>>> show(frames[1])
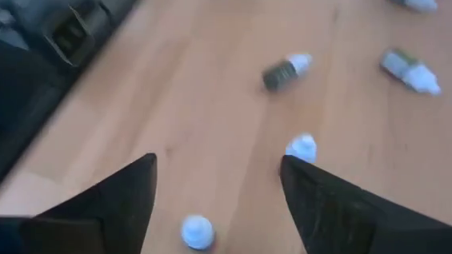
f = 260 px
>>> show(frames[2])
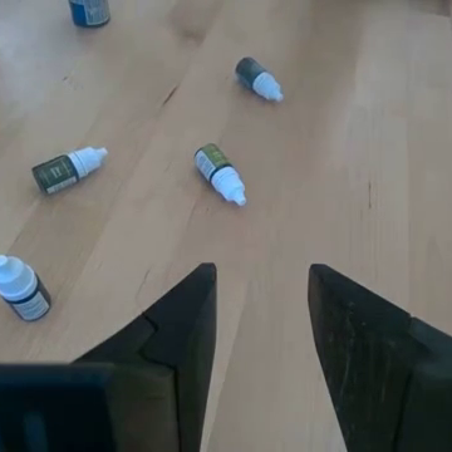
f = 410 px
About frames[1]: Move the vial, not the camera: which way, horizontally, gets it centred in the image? left
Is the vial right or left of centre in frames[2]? left
